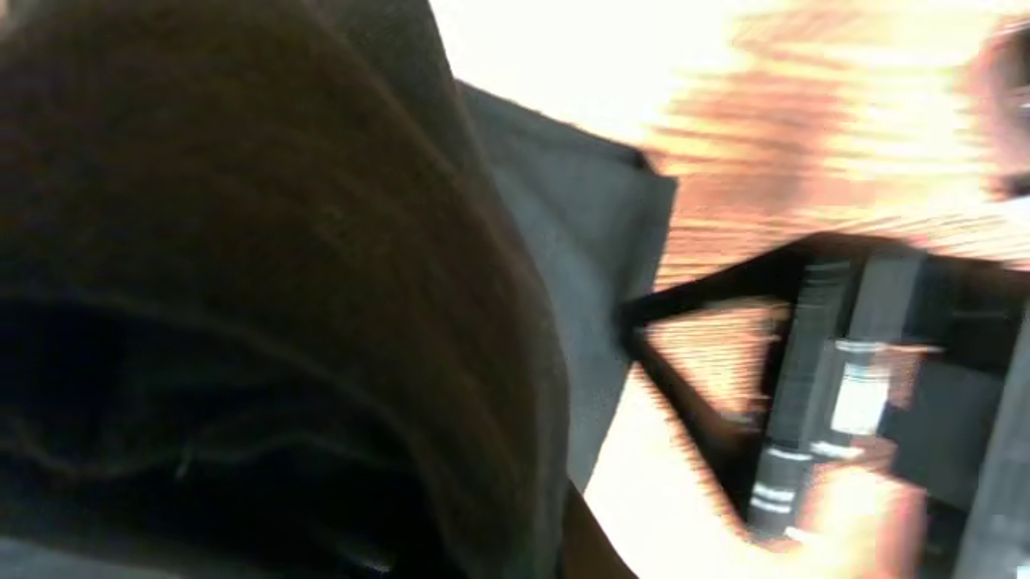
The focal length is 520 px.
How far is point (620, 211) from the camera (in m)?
0.208
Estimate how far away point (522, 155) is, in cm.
19.1
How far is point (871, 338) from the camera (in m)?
0.102
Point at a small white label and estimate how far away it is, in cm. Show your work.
Location: (866, 378)
Edges: (853, 435), (869, 366)
Size in the image = √((869 - 853)² + (435 - 366)²) = 71 px
Physical size ≈ 1.4 cm
Depth = focal length · physical size / size in the image = 520 · 1.4 / 71 = 10.3 cm
